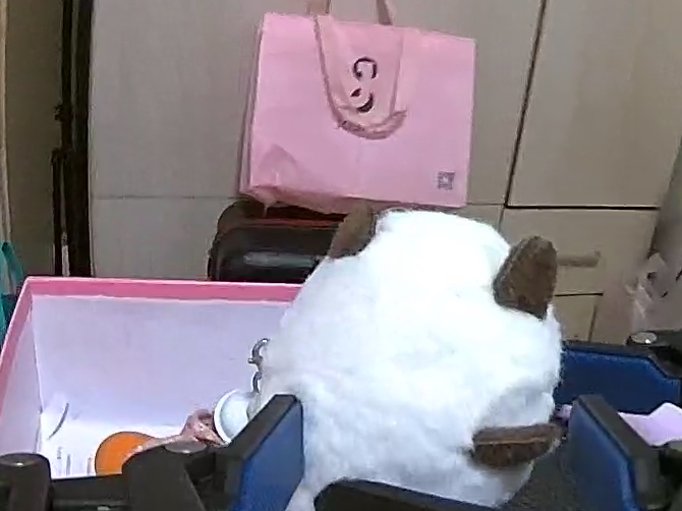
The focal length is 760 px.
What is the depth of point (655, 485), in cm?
10.4
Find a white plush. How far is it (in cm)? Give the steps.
Location: (398, 351)
Edges: (261, 378), (560, 344)
Size in pixels = sqrt((560 - 261)**2 + (378 - 344)**2) = 301 px
Real size ~ 6.5 cm
Distance from the camera = focal length * real size / size in pixels = 760 * 6.5 / 301 = 16.4 cm
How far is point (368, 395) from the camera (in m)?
0.149
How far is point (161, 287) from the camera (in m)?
0.411
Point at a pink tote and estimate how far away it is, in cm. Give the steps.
Location: (358, 112)
Edges: (258, 56), (474, 72)
Size in pixels = sqrt((474 - 258)**2 + (72 - 56)**2) = 217 px
Real size ~ 31.4 cm
Distance from the camera = focal length * real size / size in pixels = 760 * 31.4 / 217 = 110.0 cm
